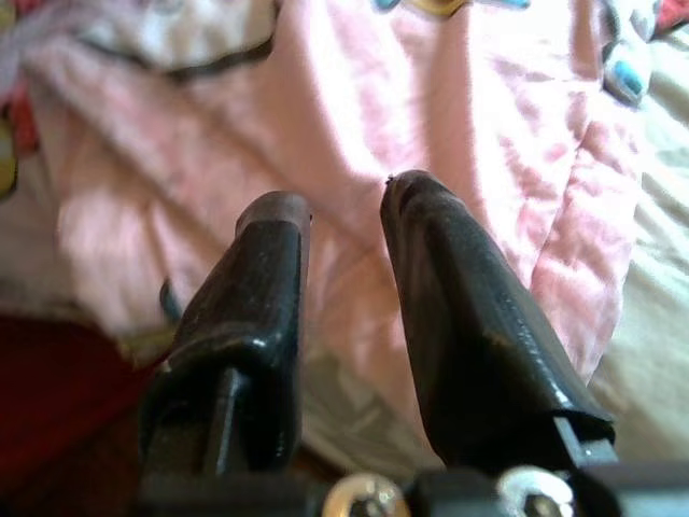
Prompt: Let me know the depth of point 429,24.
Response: 28.7 cm from the camera.

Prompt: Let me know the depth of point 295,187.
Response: 23.6 cm from the camera.

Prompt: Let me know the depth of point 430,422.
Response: 8.6 cm from the camera.

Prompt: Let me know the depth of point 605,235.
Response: 24.1 cm from the camera.

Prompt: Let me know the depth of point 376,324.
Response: 23.5 cm from the camera.

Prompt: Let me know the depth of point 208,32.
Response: 24.5 cm from the camera.

